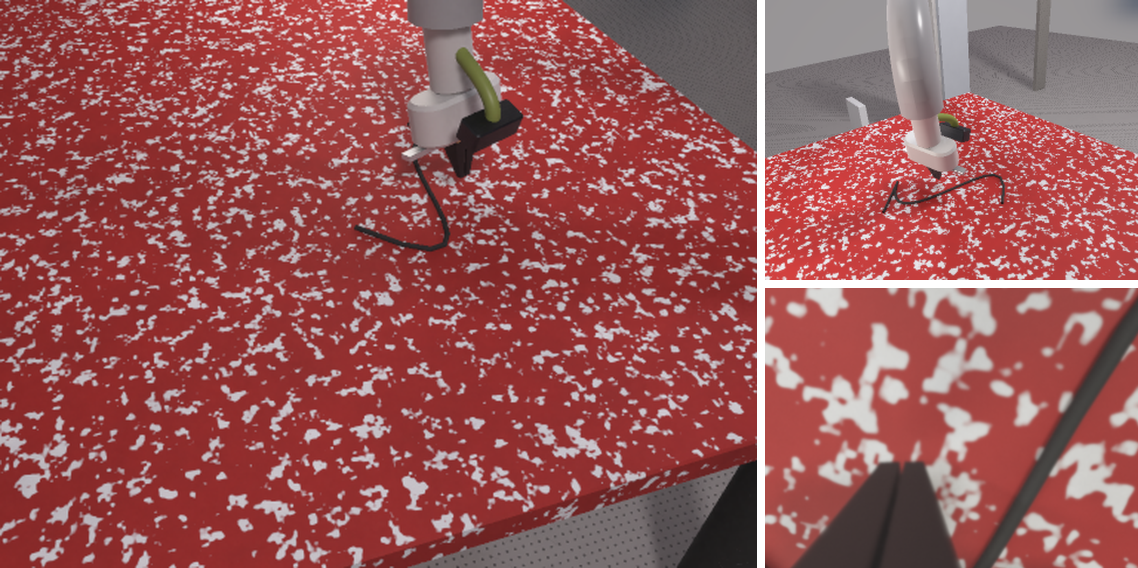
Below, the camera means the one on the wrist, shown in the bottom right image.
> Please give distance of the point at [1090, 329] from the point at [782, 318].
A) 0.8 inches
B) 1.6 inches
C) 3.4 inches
C
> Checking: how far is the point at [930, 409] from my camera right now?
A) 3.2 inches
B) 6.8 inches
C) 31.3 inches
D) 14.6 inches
A
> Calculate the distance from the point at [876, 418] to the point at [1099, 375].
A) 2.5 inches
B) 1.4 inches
A
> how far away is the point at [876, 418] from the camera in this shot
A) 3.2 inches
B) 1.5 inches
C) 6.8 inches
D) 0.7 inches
A
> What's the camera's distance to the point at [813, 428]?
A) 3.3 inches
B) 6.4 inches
A
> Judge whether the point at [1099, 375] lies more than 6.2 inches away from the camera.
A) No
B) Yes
A
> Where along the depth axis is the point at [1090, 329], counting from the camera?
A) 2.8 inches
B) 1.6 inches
A
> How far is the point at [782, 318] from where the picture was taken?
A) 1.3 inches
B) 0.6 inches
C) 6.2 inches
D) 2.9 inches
D
